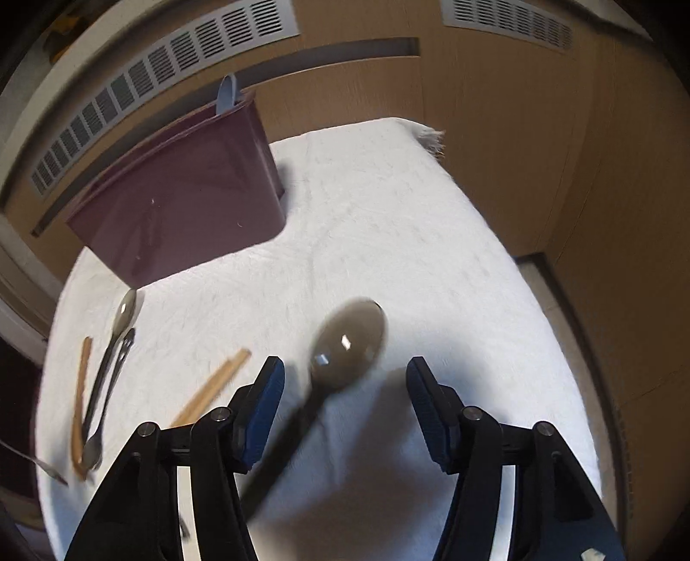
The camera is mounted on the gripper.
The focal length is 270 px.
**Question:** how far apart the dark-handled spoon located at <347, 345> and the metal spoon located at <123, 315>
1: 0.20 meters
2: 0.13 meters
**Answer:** 1: 0.20 meters

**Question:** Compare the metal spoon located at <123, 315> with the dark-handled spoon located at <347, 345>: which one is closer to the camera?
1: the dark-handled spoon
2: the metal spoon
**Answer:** 1: the dark-handled spoon

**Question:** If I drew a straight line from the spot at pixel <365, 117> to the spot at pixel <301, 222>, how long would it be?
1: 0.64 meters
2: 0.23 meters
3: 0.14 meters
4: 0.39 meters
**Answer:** 2: 0.23 meters

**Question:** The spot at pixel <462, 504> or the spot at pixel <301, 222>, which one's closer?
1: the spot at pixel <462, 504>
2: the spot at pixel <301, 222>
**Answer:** 1: the spot at pixel <462, 504>

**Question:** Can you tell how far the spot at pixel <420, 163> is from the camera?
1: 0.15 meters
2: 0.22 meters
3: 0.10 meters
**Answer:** 2: 0.22 meters

